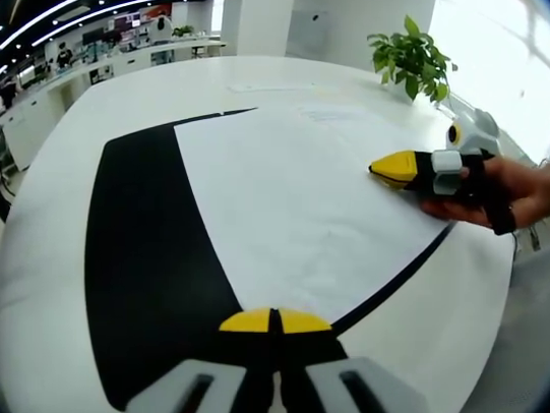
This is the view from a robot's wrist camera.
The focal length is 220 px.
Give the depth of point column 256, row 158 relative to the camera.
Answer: That's 22.6 centimeters.
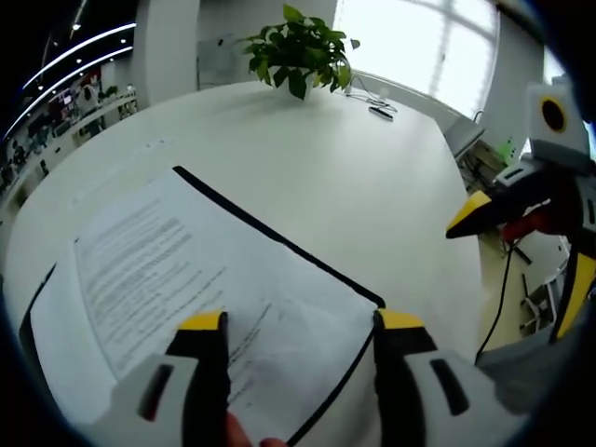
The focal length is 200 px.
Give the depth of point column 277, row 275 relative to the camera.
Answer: That's 14.5 centimeters.
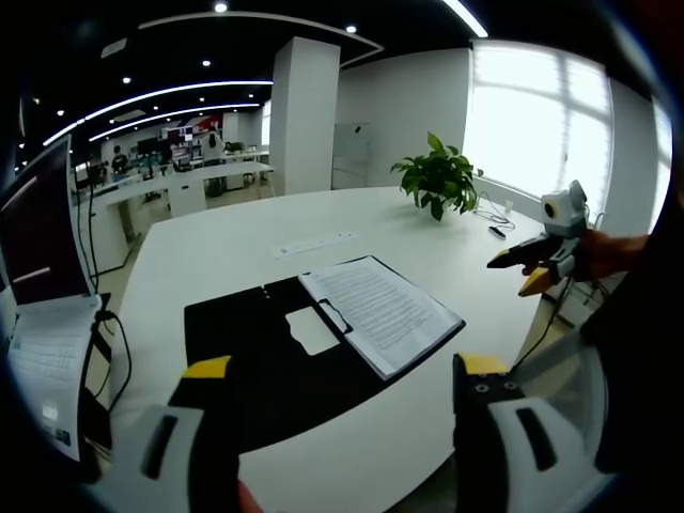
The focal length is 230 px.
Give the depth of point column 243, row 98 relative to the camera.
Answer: That's 534.1 centimeters.
